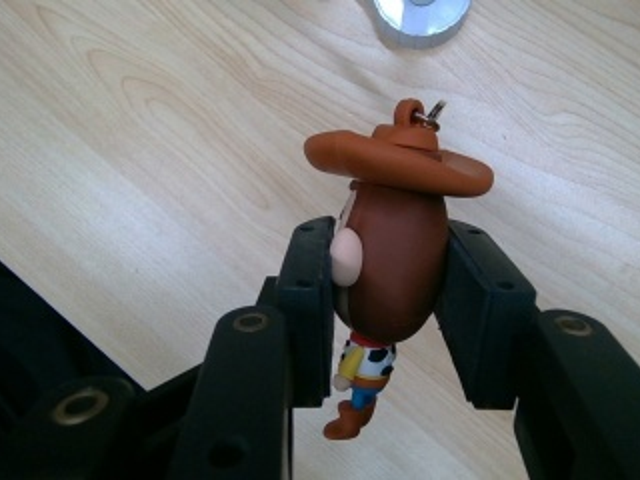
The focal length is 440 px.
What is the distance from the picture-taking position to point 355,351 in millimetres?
99

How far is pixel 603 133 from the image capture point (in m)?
0.246

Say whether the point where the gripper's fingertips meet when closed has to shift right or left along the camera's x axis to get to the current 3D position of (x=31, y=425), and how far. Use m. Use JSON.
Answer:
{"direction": "left", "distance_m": 0.053}

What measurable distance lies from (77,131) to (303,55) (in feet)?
0.497

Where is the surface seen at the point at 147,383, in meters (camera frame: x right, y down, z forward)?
(-0.106, 0.088, 0.275)

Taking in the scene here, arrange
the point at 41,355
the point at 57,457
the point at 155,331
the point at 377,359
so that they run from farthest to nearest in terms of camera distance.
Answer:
the point at 41,355 > the point at 155,331 > the point at 377,359 > the point at 57,457

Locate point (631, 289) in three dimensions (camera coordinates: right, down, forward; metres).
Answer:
(0.183, 0.029, 0.241)

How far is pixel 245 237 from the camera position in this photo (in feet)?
0.887

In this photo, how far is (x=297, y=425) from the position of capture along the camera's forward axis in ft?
0.860

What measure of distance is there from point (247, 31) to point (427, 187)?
234mm

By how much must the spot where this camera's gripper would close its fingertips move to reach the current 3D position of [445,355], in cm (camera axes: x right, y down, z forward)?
(5.7, 6.2, 14.1)

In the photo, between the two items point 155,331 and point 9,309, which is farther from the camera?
point 9,309

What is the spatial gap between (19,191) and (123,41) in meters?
0.117

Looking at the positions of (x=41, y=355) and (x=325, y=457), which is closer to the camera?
(x=325, y=457)

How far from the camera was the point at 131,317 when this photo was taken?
0.911 feet

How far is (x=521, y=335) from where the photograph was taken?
0.244 feet

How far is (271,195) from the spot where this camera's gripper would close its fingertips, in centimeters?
16.8

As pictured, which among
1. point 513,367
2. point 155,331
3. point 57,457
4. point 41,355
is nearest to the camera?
point 57,457

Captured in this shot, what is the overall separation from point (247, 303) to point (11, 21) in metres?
0.240

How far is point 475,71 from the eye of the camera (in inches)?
10.09

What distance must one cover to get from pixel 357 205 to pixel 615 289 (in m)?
0.225

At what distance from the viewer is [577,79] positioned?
24.9 centimetres

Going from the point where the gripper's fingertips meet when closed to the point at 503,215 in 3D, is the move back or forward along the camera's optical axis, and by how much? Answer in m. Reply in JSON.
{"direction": "forward", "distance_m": 0.140}

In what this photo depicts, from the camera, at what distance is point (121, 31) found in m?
0.285

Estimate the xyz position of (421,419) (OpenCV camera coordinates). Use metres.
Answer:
(0.060, 0.106, 0.253)

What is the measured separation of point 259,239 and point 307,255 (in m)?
0.185

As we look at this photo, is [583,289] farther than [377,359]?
Yes
